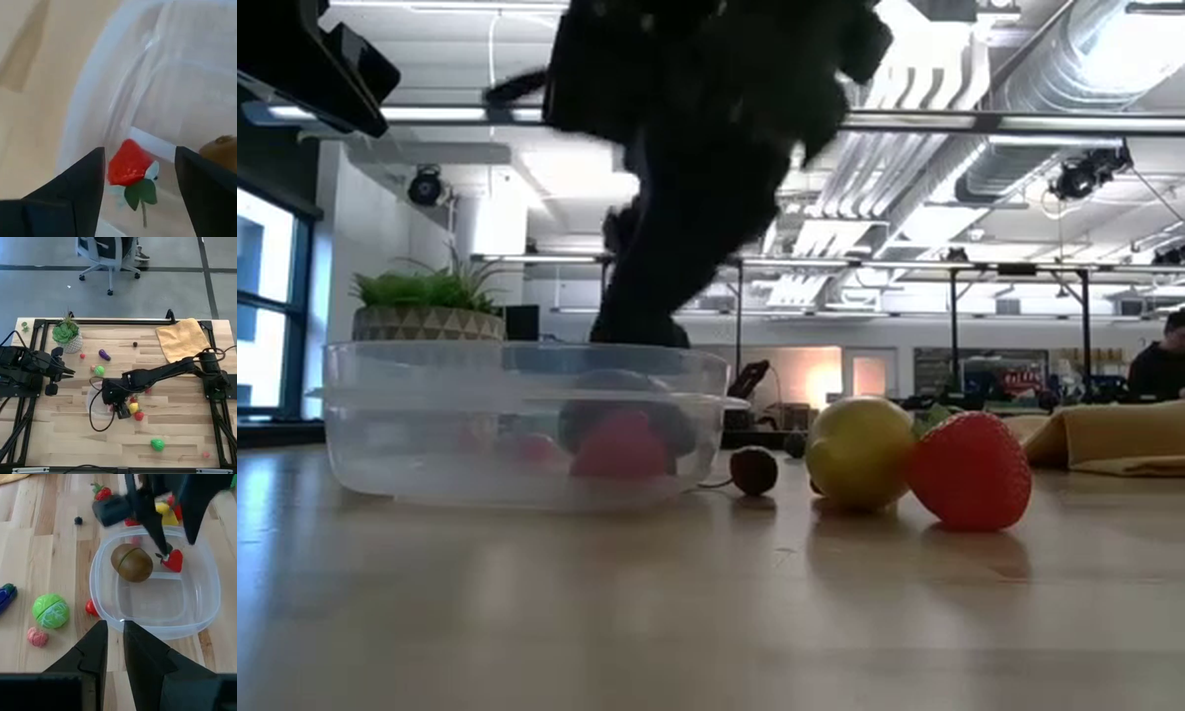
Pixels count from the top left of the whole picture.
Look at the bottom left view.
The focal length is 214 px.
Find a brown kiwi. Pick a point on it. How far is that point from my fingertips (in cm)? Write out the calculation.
Where the fingertips would meet: at (119, 631), depth: about 11.0 cm
Brown kiwi: at (132, 563), depth: about 31.5 cm
Ahead = object depth - fingertip depth = 31.5 - 11.0 = 20.5 cm
Right of the fingertips: about 3.8 cm
Down from the fingertips: about -6.5 cm
Total distance = sqrt(ahead^2 + right^2 + down^2) = sqrt(20.5^2 + 3.8^2 + (-6.5)^2) = 21.8 cm
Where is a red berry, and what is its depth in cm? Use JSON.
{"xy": [91, 608], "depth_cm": 31.4}
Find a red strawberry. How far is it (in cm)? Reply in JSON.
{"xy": [173, 559], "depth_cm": 32.9}
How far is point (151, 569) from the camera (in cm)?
32.4
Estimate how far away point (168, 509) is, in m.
0.367
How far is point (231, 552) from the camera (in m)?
0.351
